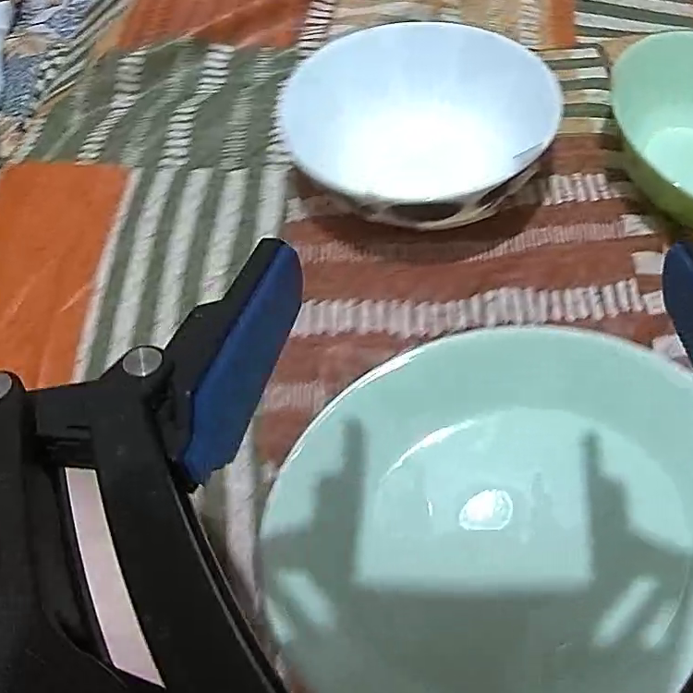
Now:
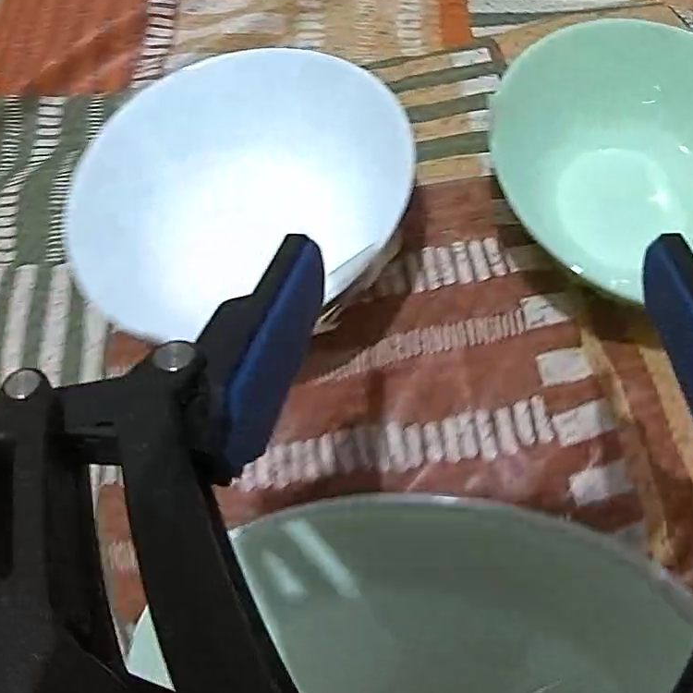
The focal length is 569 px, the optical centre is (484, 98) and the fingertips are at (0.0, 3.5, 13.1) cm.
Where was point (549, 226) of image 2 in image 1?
[643, 170]
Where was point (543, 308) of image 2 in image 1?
[637, 223]
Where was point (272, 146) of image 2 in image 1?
[442, 97]
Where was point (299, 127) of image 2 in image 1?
[467, 85]
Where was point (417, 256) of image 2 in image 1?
[545, 180]
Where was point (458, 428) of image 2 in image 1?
[575, 296]
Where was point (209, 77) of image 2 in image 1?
[393, 37]
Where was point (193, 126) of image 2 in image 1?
[377, 72]
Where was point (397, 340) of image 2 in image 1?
[532, 234]
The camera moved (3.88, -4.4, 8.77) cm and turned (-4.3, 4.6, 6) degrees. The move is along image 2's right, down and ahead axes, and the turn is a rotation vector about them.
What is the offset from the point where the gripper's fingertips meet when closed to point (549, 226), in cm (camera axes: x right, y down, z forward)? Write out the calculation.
In image 1: (643, 170)
Lens distortion: small
With the camera's turn undone = (643, 170) rotated by (4.3, -4.6, -6) degrees = (598, 112)
Disparity in y = 112 - 226 = -114 px
Pixels from centre = 112 - 98 = 14 px
Depth = (focal length × move down - pixels from centre × move ahead) / disparity = (569 × (-4.4) - 14 × 8.77) / (-114) = (-2503.6 - 122.78) / (-114) = -2626.38 / (-114) = 23.0 cm
Right of the camera = (x - centre x) × depth / focal length = (549 - 484) × 23.0 / 569 = 2.6 cm
Down from the camera = (y - centre y) × depth / focal length = (226 - 98) × 23.0 / 569 = 5.2 cm
From the fingertips = (right, down, depth) - fingertips = (2.6, 5.2, 23.0) - (0.0, 3.5, 13.1) = (2.6, 1.7, 9.9) cm
Would closing now pinch that exact spot? no
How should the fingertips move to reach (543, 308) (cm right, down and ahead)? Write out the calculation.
In image 1: (637, 223)
Lens distortion: small
With the camera's turn undone = (637, 223) rotated by (4.3, -4.6, -6) degrees = (597, 163)
Disparity in y = 163 - 308 = -145 px
Pixels from centre = 163 - 98 = 65 px
Depth = (focal length × move down - pixels from centre × move ahead) / disparity = (569 × (-4.4) - 65 × 8.77) / (-145) = (-2503.6 - 570.05) / (-145) = -3073.65 / (-145) = 21.2 cm
Right of the camera ≈ 2.3 cm
Down from the camera ≈ 8.3 cm
From the fingertips = (right, down, depth) - fingertips = (2.3, 8.3, 21.2) - (0.0, 3.5, 13.1) = (2.3, 4.8, 8.1) cm
Would closing now pinch that exact spot? no
